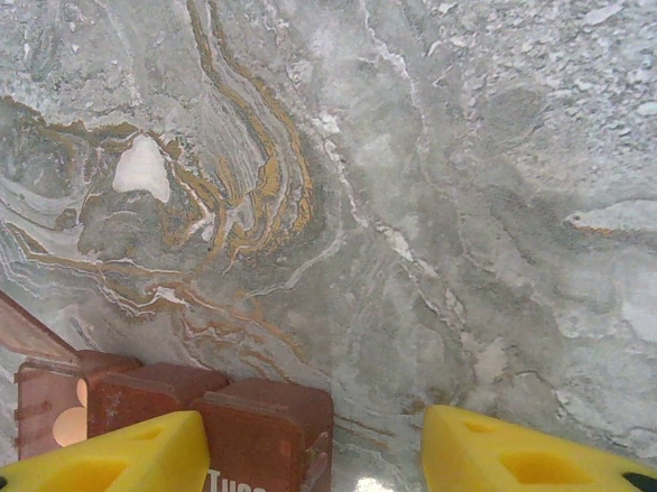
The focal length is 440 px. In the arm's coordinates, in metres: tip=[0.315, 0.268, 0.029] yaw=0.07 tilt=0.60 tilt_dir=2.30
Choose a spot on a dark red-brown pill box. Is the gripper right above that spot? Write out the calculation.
Dark red-brown pill box: pixel (257, 443)
Where the gripper would land: (313, 429)
Offset right in the image ~ -0.011 m
Offset up in the image ~ -0.002 m
Image right, in the arm's axes = (cos(yaw), sin(yaw)) = (cos(0.07), sin(0.07)) = (0.998, 0.070)
Image up, in the arm's axes = (-sin(yaw), cos(yaw)) = (-0.070, 0.998)
Move = offset right * image right + offset up * image up = -0.011 * (0.998, 0.070) + (-0.002) * (-0.070, 0.998) = (-0.011, -0.003) m
Goal = tip + move = (0.315, 0.268) + (-0.011, -0.003) = (0.304, 0.265) m
Distance to move = sqrt((-0.011)**2 + (-0.003)**2) = 0.011 m
Lined up (within 0.02 m)? 0.011 < 0.02, so yes
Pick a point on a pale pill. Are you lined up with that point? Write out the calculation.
Pale pill: pixel (70, 426)
Where the gripper would land: (313, 429)
Offset right in the image ~ -0.065 m
Offset up in the image ~ -0.005 m
Image right, in the arm's axes = (cos(yaw), sin(yaw)) = (cos(0.07), sin(0.07)) = (0.998, 0.070)
Image up, in the arm's axes = (-sin(yaw), cos(yaw)) = (-0.070, 0.998)
Move = offset right * image right + offset up * image up = -0.065 * (0.998, 0.070) + (-0.005) * (-0.070, 0.998) = (-0.065, -0.010) m
Goal = tip + move = (0.315, 0.268) + (-0.065, -0.010) = (0.250, 0.258) m
Distance to move = sqrt((-0.065)**2 + (-0.010)**2) = 0.066 m
Lined up (within 0.02 m)? 0.066 >= 0.02, so no
